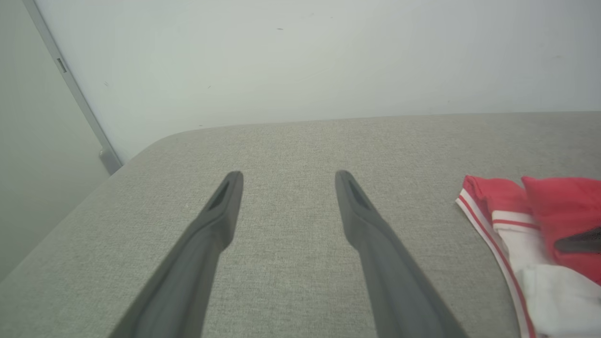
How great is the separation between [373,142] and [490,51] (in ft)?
1.400

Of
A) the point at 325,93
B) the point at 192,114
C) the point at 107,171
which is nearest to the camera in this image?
the point at 325,93

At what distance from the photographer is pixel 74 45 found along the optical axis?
22.47 inches

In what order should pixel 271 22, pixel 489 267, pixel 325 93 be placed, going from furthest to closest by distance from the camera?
pixel 325 93
pixel 271 22
pixel 489 267

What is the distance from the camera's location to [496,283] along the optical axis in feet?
0.586

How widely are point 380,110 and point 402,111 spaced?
2.30 inches

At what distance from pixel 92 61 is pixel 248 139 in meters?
0.559

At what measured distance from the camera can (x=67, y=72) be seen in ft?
1.982

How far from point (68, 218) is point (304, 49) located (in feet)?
1.774

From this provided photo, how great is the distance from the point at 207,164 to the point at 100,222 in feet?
0.488

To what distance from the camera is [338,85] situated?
58.7 centimetres

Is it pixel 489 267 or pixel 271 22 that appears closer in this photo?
pixel 489 267

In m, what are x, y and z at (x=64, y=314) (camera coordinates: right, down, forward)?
(-0.206, 0.128, 0.191)

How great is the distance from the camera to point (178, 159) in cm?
38.3

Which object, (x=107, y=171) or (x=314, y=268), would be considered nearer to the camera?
(x=314, y=268)

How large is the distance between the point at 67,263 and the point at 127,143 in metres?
0.639

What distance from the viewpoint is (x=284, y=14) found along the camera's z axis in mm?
505

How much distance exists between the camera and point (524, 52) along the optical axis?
0.507 metres

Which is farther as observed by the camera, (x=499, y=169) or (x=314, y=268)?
(x=499, y=169)

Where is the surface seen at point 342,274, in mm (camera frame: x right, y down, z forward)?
(35, 88, 196)

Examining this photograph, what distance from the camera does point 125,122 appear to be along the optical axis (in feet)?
2.310

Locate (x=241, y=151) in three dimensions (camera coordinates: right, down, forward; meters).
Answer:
(-0.096, -0.029, 0.377)

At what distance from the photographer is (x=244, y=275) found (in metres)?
0.203
